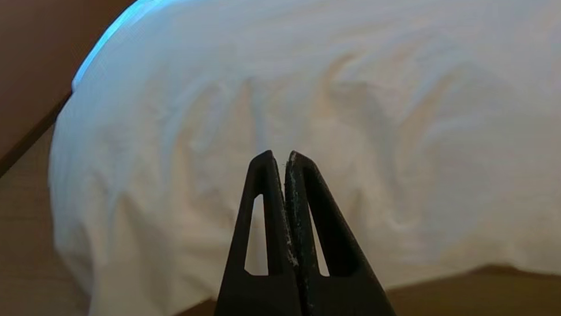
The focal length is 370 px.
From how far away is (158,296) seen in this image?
1.558 feet

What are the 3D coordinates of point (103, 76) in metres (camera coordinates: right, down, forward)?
(-0.231, -0.106, 0.480)

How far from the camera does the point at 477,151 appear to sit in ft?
1.34

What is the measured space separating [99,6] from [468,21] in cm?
175.1

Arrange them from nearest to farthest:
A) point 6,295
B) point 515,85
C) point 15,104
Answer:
point 515,85, point 6,295, point 15,104

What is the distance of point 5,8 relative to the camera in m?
1.18

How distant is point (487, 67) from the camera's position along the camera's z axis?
1.384 feet

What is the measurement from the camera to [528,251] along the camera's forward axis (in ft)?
1.38

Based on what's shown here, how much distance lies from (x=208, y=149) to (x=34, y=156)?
1.07 meters

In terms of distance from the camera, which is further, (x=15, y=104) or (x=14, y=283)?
(x=15, y=104)

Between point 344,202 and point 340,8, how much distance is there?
249 mm

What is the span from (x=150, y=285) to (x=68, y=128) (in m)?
0.24

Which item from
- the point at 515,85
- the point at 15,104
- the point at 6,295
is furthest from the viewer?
the point at 15,104

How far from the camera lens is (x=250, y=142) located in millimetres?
421

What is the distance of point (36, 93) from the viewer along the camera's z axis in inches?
51.93

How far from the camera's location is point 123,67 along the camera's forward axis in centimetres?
46.9

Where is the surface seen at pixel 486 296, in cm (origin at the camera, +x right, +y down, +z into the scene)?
(37.4, 25.2, 69.0)

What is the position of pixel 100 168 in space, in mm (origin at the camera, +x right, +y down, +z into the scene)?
(-215, 12, 434)

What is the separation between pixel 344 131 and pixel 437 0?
23.4 cm

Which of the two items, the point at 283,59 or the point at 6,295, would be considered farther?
the point at 6,295

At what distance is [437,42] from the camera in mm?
445

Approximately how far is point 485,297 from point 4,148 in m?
1.39
